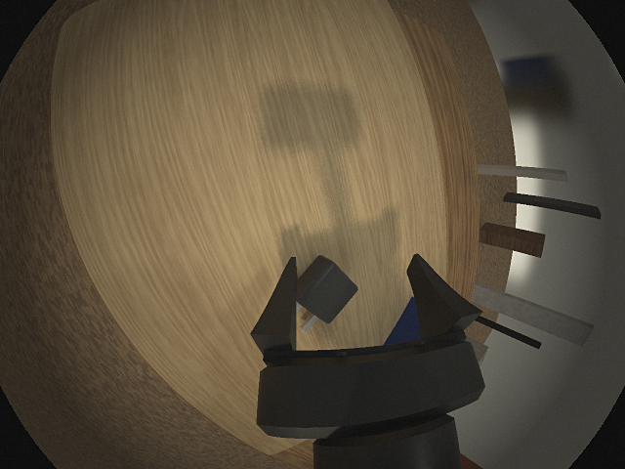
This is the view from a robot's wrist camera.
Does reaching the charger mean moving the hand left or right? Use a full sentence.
To line up with the charger, the gripper must shift left.

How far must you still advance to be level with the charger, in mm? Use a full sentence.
The forward distance from the fingertips along the gripper's axis to the charger is 9 millimetres.

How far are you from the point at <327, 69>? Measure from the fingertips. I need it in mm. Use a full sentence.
The distance separating the point at <327, 69> from the fingertips is 166 millimetres.

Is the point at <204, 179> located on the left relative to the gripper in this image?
Yep.

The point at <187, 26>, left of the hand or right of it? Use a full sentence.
To center on the point at <187, 26>, the arm must translate left.

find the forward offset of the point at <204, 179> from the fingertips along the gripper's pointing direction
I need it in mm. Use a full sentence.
The axial distance from the jaws to the point at <204, 179> is 39 millimetres.

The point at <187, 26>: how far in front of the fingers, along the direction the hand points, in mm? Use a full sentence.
The along-axis distance from the fingertips to the point at <187, 26> works out to 90 millimetres.

